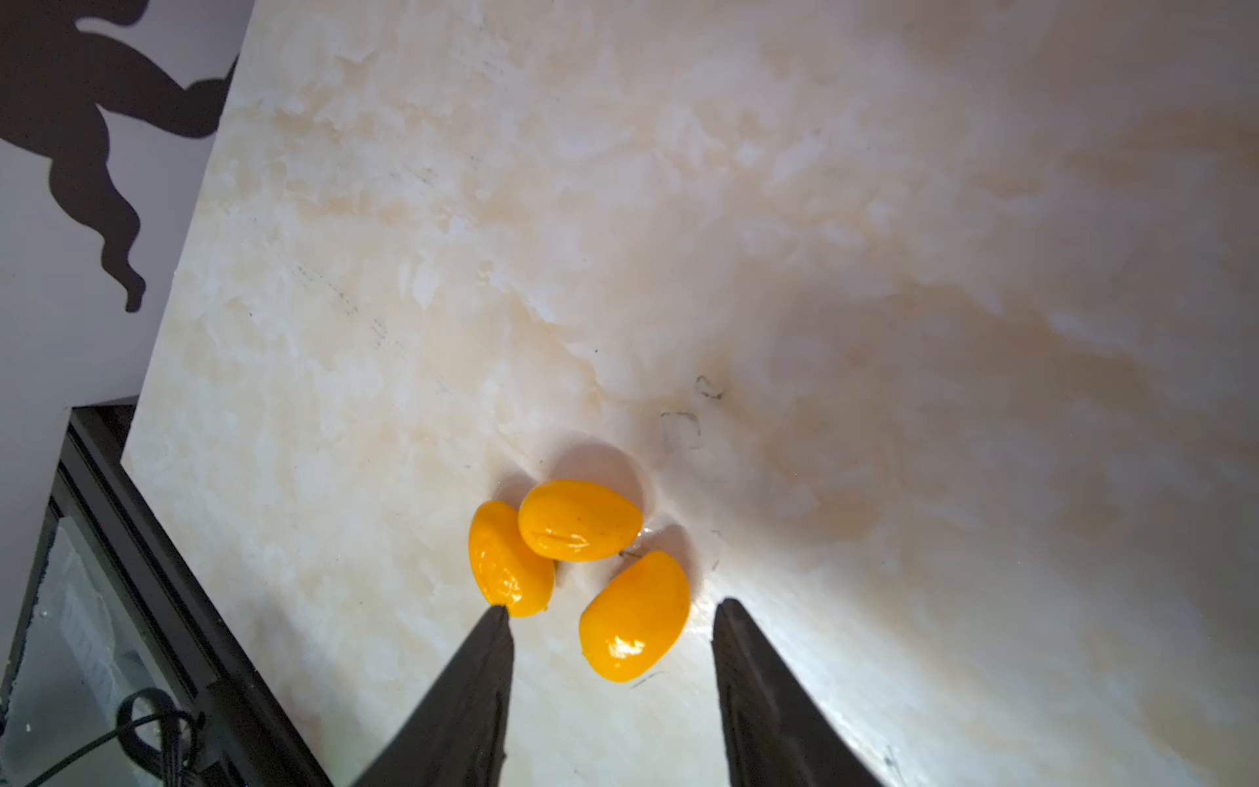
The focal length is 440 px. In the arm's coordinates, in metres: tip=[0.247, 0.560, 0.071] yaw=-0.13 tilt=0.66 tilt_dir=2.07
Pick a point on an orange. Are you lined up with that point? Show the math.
Orange: at (631, 624)
Spot straight below the gripper: (664, 562)
Offset right in the image: about -0.007 m
Offset up in the image: about -0.014 m
Image right, in the arm's axes = (cos(yaw), sin(yaw)) = (cos(-0.13), sin(-0.13)) = (0.992, -0.130)
Image up, in the arm's axes = (-sin(yaw), cos(yaw)) = (0.130, 0.992)
Move = offset right * image right + offset up * image up = -0.007 * (0.992, -0.130) + (-0.014) * (0.130, 0.992) = (-0.009, -0.013) m
Target = tip + move = (0.247, 0.560) + (-0.009, -0.013) = (0.238, 0.547) m
Length of the move = sqrt((-0.009)^2 + (-0.013)^2) = 0.016 m
Lined up (within 0.02 m)? 0.016 < 0.02, so yes
